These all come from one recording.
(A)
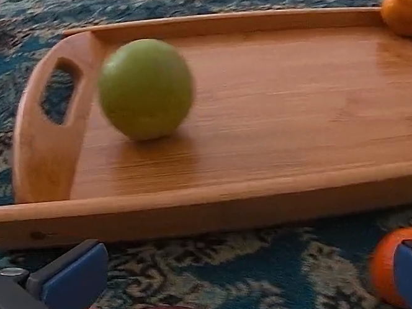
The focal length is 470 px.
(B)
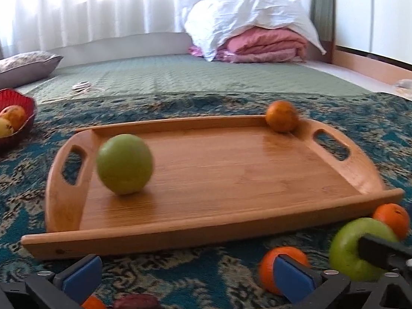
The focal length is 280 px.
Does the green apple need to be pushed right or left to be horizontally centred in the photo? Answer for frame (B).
right
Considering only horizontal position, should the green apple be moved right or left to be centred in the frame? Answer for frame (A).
right
